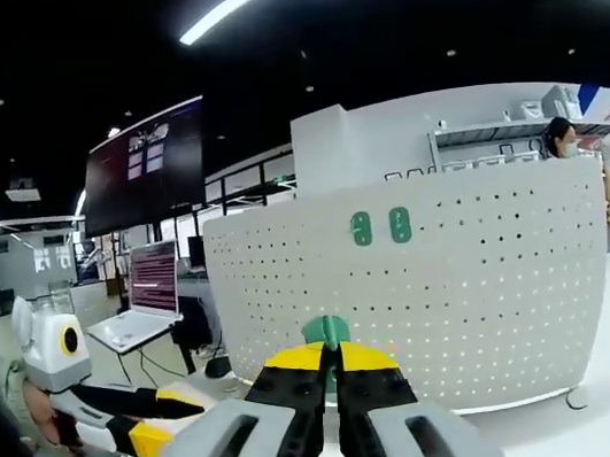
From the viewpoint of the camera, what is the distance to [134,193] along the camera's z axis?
0.63 metres

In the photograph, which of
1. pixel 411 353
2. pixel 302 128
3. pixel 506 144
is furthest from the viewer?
pixel 302 128

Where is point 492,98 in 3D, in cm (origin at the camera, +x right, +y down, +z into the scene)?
(214.9, -156.2, 191.5)

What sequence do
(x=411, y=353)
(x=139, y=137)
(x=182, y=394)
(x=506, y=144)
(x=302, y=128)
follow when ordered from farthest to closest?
1. (x=302, y=128)
2. (x=506, y=144)
3. (x=139, y=137)
4. (x=182, y=394)
5. (x=411, y=353)

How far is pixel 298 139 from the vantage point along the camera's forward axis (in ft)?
10.05

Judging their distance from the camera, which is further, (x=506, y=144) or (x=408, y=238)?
(x=506, y=144)

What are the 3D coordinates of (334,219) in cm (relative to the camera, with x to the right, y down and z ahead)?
(4.1, -1.2, 33.4)

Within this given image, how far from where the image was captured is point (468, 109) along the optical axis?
2104 mm

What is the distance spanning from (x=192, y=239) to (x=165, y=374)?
1662 millimetres

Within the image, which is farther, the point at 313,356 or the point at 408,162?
the point at 408,162

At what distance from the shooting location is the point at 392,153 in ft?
8.62

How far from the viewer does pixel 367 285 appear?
0.32 metres

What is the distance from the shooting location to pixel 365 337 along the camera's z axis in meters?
0.32

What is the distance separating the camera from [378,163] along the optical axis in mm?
2717

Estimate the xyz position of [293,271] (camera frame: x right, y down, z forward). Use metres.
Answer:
(-0.018, 0.067, 0.374)

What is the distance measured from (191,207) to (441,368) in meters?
0.66

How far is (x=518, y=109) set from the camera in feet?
5.35

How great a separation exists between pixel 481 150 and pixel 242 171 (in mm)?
4054

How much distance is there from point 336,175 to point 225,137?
6.191 feet

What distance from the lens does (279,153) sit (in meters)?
4.09

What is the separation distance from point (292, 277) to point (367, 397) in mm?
321

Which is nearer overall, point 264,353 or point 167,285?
point 264,353

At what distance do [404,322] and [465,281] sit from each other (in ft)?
0.32
